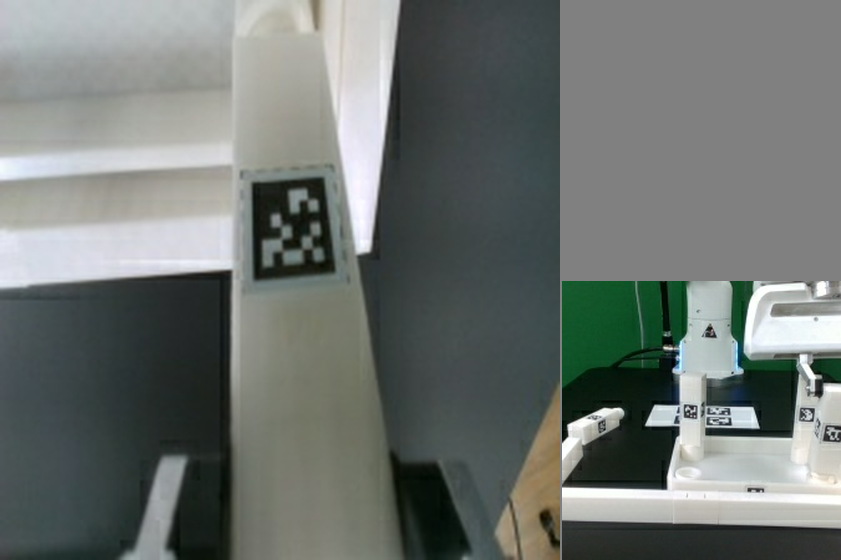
**Tell me the distance from the viewpoint to the spot at (13, 361).**
about 262 millimeters

**how far away is the spot at (278, 89) from the camera in this shot**
about 103 millimeters

**Work out whether the spot at (21, 351) or the spot at (361, 56) is the more distant one.**
the spot at (21, 351)

**How far back from the spot at (156, 184) is the spot at (481, 348) along the optical axis?**
about 90 millimeters

